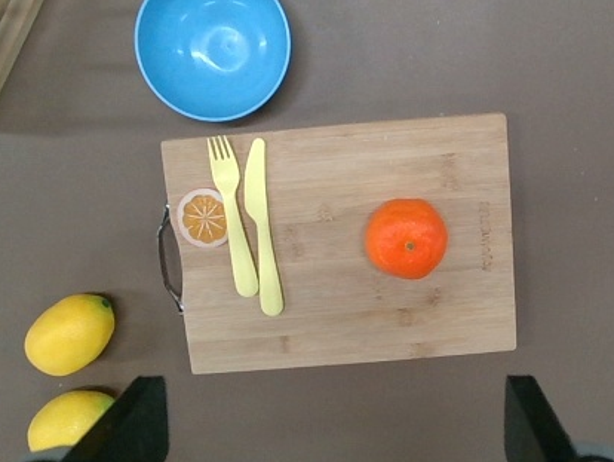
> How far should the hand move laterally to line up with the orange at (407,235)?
right by 38 mm
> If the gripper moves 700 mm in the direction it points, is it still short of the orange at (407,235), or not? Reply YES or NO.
NO
